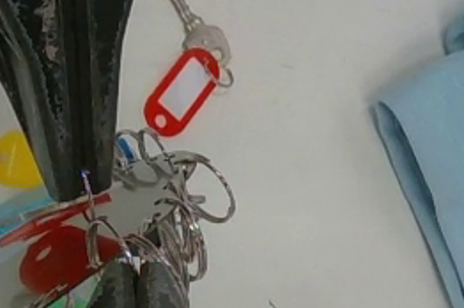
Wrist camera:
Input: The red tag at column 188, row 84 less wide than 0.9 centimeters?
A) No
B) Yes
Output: A)
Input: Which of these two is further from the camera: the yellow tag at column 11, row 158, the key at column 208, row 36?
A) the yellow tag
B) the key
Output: B)
